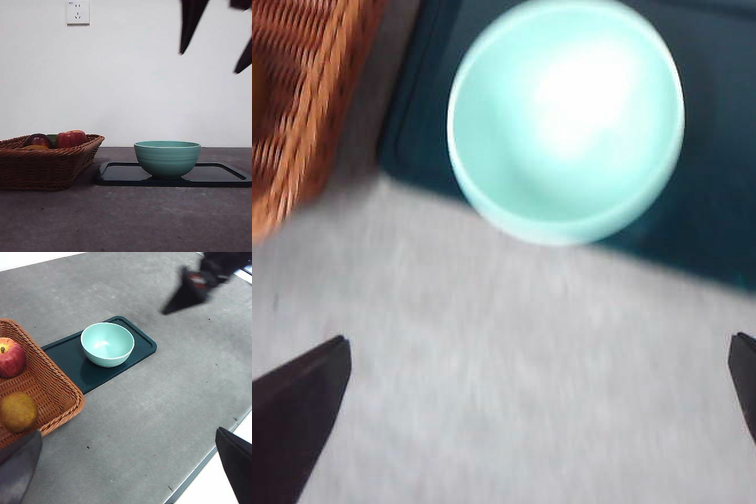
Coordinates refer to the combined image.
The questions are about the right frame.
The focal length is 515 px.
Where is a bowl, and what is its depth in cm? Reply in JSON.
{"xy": [565, 114], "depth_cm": 31.4}
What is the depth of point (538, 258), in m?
0.315
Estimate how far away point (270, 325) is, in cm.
34.8
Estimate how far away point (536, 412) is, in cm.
30.3
